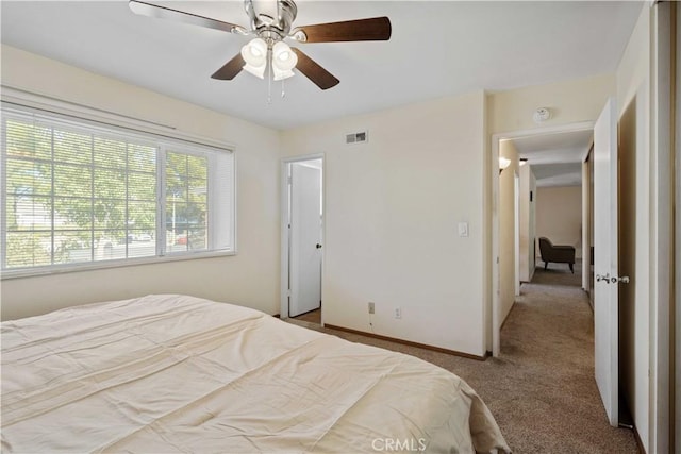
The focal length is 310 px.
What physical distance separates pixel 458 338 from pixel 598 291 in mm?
1165

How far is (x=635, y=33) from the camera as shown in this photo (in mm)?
1860

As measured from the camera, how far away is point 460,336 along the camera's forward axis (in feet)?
9.62

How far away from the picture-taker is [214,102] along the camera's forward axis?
3.11 metres

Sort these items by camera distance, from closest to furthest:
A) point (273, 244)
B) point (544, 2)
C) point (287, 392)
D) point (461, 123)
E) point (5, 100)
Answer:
point (287, 392) < point (544, 2) < point (5, 100) < point (461, 123) < point (273, 244)

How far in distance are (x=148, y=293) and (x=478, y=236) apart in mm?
3028

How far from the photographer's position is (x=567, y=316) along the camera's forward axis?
13.6 ft

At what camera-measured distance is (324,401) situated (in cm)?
104

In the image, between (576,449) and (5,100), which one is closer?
(576,449)

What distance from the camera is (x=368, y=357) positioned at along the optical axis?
1336 millimetres

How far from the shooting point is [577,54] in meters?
2.20

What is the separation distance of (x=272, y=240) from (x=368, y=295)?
143cm

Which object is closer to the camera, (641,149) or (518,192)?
(641,149)

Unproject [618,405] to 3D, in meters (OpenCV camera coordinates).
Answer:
(1.87, 1.20, 2.11)

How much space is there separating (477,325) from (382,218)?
1363 millimetres

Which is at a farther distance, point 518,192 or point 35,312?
point 518,192

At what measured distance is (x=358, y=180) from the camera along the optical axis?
11.5 ft

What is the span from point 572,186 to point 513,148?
731 cm

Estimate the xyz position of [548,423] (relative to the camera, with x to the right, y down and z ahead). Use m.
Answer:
(1.29, 1.22, 1.94)

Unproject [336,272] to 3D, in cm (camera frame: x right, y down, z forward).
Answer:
(-4, 54, 371)

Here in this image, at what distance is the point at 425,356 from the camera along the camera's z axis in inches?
115

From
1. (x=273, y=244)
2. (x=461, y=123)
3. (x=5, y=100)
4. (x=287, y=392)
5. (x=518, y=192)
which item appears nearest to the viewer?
(x=287, y=392)

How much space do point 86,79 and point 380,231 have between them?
2844mm
